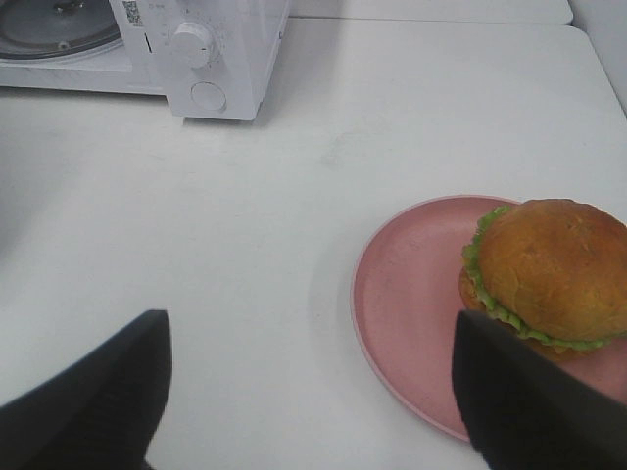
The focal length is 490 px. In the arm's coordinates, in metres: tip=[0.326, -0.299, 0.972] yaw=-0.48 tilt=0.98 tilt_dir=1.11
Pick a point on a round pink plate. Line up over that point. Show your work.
Round pink plate: at (407, 294)
Where the gripper would land: below the picture
Error right in the picture ≈ 0.077 m
Error up in the picture ≈ 0.132 m
Picture right, in the arm's axes = (cos(yaw), sin(yaw)) = (cos(-0.48), sin(-0.48)) = (0.887, -0.462)
Picture up, in the arm's axes = (-sin(yaw), cos(yaw)) = (0.462, 0.887)
Move = error right * picture right + error up * picture up = 0.077 * (0.887, -0.462) + 0.132 * (0.462, 0.887) = (0.129, 0.082) m
New position = tip + move = (0.326, -0.299) + (0.129, 0.082) = (0.455, -0.217) m
Length of the move = sqrt(0.129^2 + 0.082^2) = 0.153 m
Lined up before moving (within 0.02 m)? 0.153 >= 0.02, so no
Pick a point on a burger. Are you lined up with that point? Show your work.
Burger: at (549, 269)
Where the gripper would land: below the picture
Error right in the picture ≈ 0.148 m
Error up in the picture ≈ 0.106 m
Picture right, in the arm's axes = (cos(yaw), sin(yaw)) = (cos(-0.48), sin(-0.48)) = (0.887, -0.462)
Picture up, in the arm's axes = (-sin(yaw), cos(yaw)) = (0.462, 0.887)
Move = error right * picture right + error up * picture up = 0.148 * (0.887, -0.462) + 0.106 * (0.462, 0.887) = (0.180, 0.026) m
New position = tip + move = (0.326, -0.299) + (0.180, 0.026) = (0.506, -0.273) m
Length of the move = sqrt(0.180^2 + 0.026^2) = 0.182 m
Lined up (within 0.02 m)? 0.182 >= 0.02, so no
